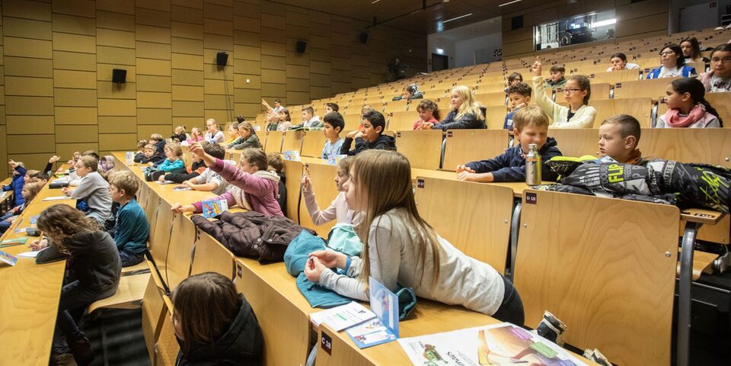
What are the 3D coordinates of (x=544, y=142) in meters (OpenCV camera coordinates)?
(0.91, -0.21, 2.07)

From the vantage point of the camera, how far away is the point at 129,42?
7.88m

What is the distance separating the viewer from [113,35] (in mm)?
7738

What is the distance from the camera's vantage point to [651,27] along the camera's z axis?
8320 millimetres

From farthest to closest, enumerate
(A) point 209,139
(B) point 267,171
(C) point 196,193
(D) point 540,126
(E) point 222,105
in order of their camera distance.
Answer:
1. (E) point 222,105
2. (A) point 209,139
3. (C) point 196,193
4. (B) point 267,171
5. (D) point 540,126

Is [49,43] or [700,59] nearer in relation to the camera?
[700,59]

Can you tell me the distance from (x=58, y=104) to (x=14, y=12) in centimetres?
161

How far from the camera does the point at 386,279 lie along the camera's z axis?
3.53 ft

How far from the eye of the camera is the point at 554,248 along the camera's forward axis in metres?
1.45

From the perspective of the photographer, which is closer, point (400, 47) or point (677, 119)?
point (677, 119)

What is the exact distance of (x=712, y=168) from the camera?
4.72 feet

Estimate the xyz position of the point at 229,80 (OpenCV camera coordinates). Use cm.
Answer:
(-302, -228, 898)

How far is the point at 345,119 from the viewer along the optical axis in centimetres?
521

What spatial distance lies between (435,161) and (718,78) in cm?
208

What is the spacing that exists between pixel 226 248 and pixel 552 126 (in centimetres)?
206

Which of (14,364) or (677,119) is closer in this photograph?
(14,364)

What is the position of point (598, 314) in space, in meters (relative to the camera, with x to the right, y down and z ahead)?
(0.76, 0.43, 1.32)

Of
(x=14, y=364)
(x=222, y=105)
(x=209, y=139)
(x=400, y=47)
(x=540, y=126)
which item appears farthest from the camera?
(x=400, y=47)

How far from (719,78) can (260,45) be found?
8560 mm

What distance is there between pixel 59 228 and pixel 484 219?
2.15 metres

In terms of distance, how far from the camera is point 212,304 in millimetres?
1182

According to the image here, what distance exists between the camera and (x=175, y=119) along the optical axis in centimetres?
834

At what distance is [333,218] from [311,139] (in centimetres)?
218
